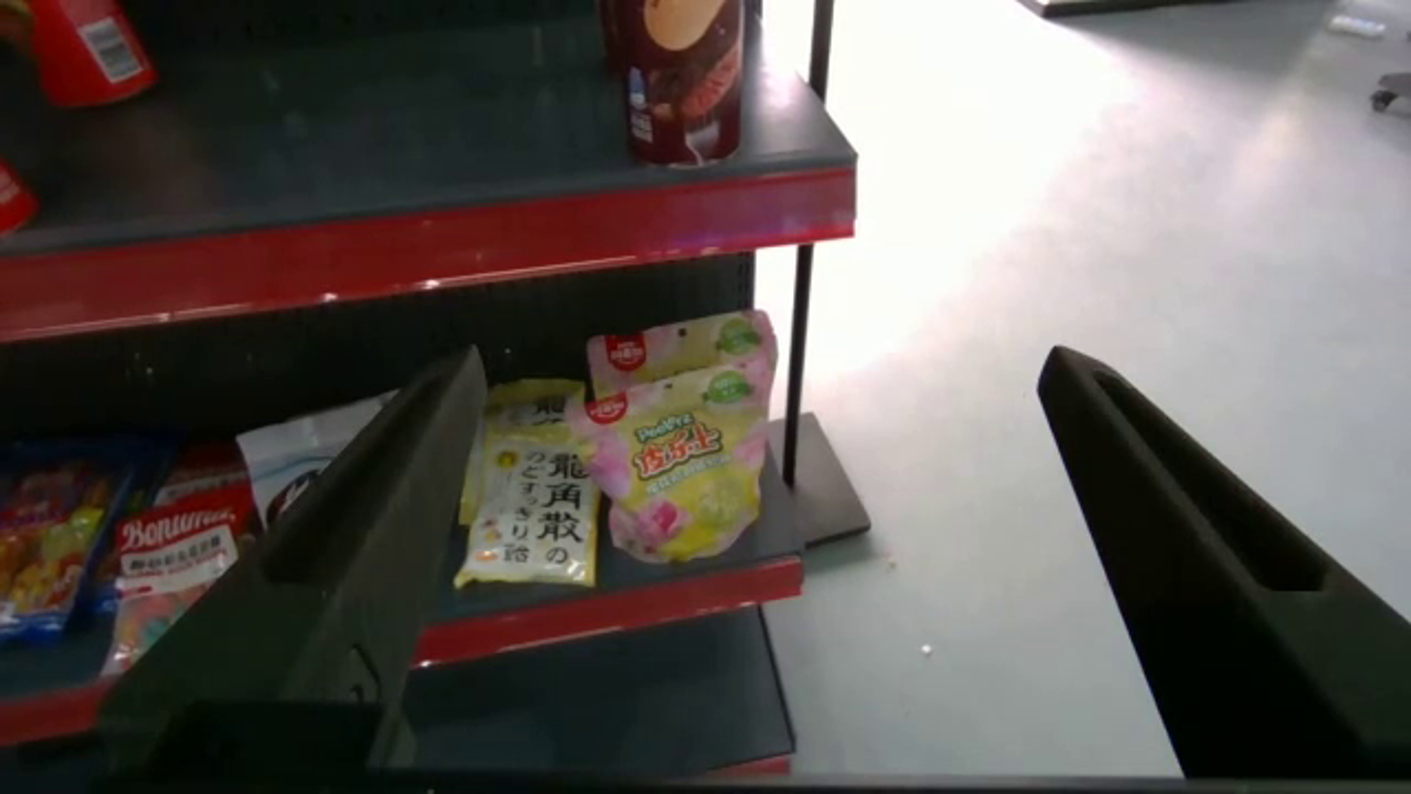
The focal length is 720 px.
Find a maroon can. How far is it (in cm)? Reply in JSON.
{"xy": [684, 34], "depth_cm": 35.4}
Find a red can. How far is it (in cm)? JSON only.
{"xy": [95, 65], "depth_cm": 46.8}
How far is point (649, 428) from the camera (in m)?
0.62
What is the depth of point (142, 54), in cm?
48.5
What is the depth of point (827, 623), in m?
1.37
